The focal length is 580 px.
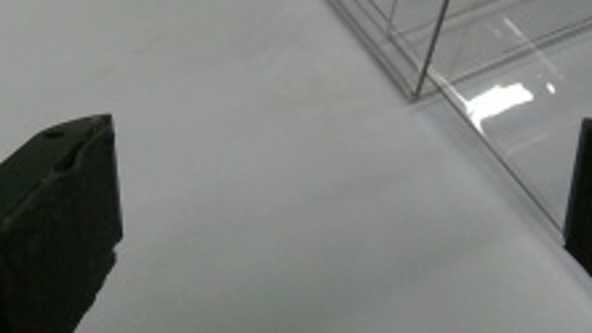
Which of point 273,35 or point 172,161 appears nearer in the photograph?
point 172,161

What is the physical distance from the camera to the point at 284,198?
6.76 inches

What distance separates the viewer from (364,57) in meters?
0.204

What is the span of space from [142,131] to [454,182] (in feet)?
0.321

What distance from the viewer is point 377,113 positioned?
191 millimetres

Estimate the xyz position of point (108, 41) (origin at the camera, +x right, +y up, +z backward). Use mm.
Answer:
(-67, 45, -202)

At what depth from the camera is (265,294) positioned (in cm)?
15.6

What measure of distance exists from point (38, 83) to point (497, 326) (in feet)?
0.519

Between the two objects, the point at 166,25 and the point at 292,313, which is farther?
the point at 166,25

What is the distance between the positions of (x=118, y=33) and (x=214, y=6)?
0.121 ft

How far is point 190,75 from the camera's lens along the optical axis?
19.5cm

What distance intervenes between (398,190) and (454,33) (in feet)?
0.243

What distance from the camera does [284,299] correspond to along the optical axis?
15.6 centimetres

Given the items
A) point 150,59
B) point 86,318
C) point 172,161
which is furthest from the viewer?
point 150,59

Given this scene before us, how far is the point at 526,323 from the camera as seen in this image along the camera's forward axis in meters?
0.156

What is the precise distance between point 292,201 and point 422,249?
0.129ft

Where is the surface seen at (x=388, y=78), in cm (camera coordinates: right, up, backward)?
(3.2, 3.1, -20.0)

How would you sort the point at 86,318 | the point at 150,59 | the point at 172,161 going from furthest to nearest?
1. the point at 150,59
2. the point at 172,161
3. the point at 86,318

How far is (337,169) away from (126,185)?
6.3 centimetres

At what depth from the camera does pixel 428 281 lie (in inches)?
6.34

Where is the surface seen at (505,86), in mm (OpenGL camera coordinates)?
(73, 28, -201)

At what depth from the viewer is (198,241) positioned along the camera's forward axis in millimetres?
163
